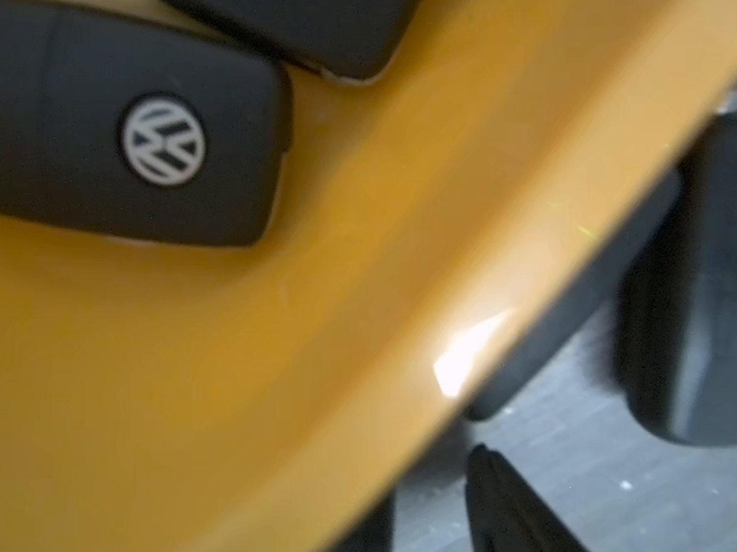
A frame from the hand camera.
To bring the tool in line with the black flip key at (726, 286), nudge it right.
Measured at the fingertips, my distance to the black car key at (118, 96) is 85 millimeters.
